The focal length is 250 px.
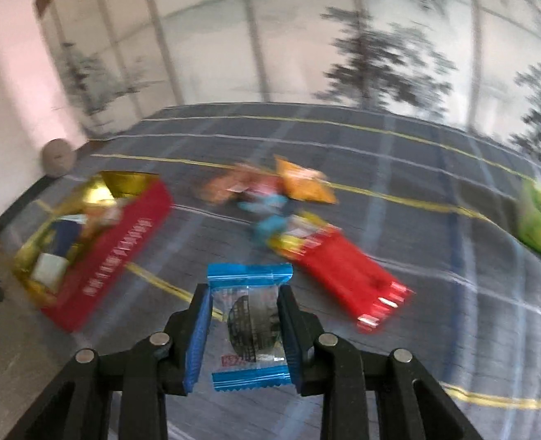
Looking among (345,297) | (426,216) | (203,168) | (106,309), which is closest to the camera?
(345,297)

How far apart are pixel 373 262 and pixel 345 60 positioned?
37.06 inches

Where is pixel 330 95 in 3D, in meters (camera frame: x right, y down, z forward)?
(0.270, -0.534, 0.982)

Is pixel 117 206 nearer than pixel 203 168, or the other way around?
pixel 117 206

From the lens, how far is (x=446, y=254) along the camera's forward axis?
0.739 ft

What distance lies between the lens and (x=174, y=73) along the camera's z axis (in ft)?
3.749

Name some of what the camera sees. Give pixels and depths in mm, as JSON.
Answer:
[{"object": "red tin", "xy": [116, 257], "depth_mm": 255}]

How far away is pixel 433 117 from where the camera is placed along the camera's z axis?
84.8cm

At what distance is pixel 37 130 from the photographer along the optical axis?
1.833 metres

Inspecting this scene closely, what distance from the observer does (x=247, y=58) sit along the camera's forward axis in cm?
101.2

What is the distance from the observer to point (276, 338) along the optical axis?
0.100 meters

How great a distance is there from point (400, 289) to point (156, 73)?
1.543 m

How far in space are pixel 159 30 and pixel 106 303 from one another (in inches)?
54.51

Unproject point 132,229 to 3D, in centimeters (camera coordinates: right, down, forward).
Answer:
(-16.7, 1.1, 27.5)

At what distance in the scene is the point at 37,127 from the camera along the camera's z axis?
1817 millimetres

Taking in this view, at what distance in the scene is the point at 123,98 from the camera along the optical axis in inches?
56.31

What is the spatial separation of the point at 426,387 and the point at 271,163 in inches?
14.72

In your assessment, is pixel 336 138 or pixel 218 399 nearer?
pixel 218 399
